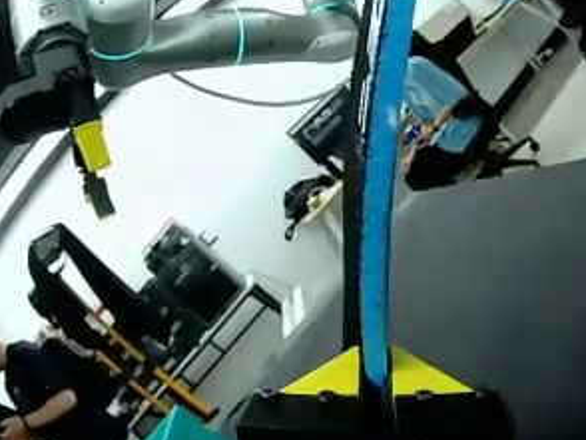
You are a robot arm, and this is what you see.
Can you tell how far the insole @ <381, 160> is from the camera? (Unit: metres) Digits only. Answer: 0.083
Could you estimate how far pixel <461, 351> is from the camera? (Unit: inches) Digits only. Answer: 15.7
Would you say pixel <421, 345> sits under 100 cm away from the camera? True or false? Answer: true
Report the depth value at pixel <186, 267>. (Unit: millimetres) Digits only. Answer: 2682
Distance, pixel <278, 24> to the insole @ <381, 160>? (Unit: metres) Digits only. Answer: 0.683
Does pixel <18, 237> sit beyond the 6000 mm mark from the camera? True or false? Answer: false
